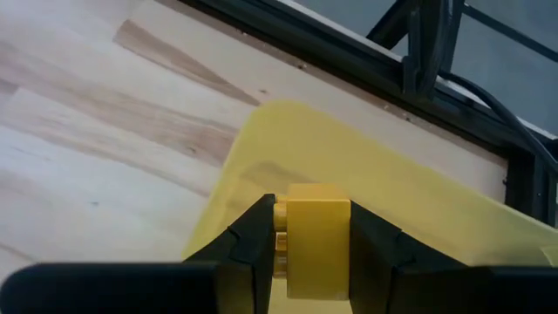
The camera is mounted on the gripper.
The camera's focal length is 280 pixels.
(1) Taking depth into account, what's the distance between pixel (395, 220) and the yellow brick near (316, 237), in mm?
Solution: About 122mm.
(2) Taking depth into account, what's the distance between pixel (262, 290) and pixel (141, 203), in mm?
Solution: About 110mm.
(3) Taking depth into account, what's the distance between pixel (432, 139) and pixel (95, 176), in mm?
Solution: About 225mm.
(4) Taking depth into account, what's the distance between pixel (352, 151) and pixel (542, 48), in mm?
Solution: About 2130mm.
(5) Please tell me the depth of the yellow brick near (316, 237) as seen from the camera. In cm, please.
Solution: About 8.6cm.
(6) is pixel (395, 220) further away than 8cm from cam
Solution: Yes.
